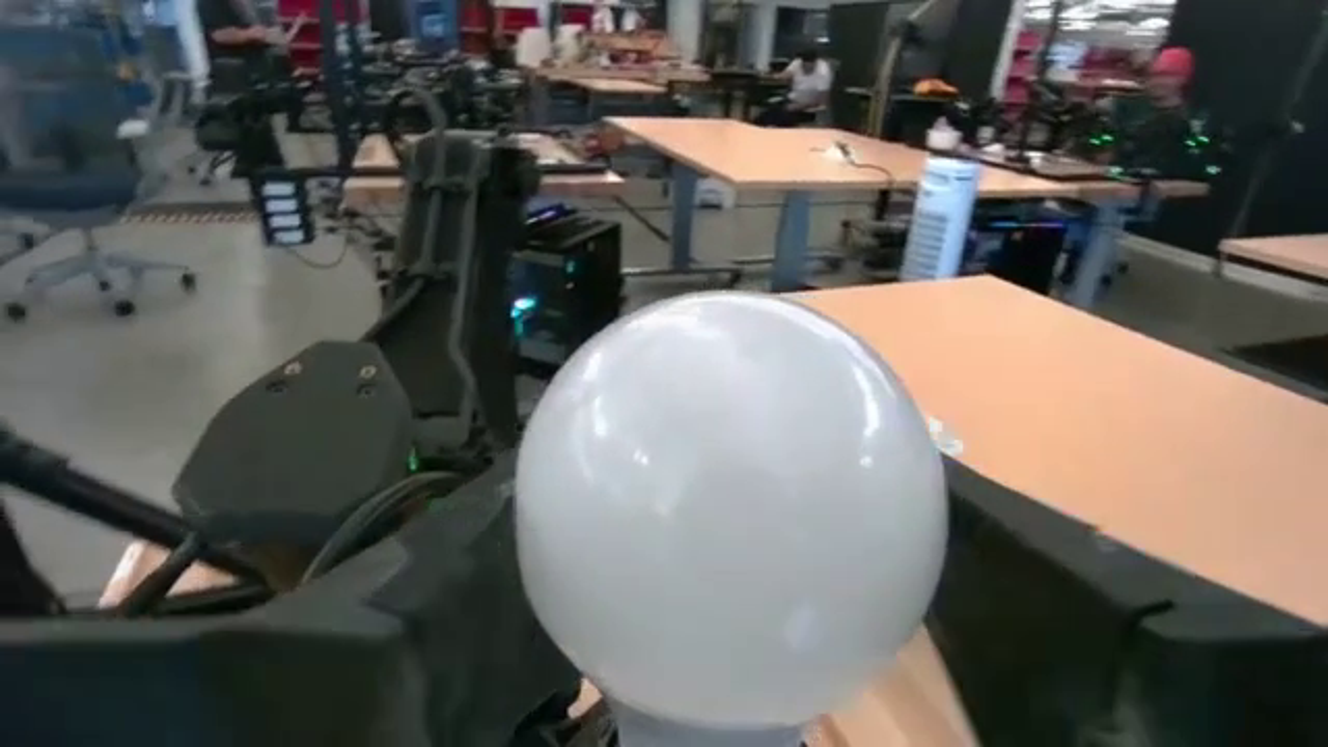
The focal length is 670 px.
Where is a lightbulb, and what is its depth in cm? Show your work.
Location: (731, 480)
Endpoints: (517, 513), (945, 513)
Size in pixels = 945 - 517 = 428 px
Actual size ≈ 5.3 cm
Distance = focal length · actual size / size in pixels = 670 · 5.3 / 428 = 8.3 cm
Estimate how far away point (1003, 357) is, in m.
0.90
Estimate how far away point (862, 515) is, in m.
0.08
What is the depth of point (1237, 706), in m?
0.05
